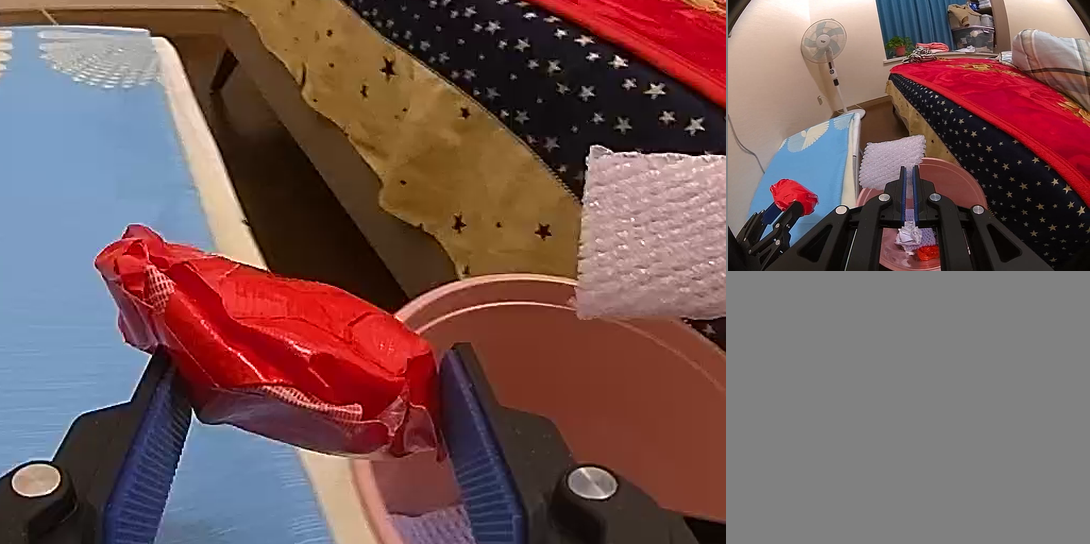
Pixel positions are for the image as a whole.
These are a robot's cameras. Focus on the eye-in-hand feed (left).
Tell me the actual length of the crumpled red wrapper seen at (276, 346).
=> 5.8 cm end to end.
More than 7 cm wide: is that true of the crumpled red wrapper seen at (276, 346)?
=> No.
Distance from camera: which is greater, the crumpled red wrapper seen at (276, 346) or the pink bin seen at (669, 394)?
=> I'd go with the pink bin.
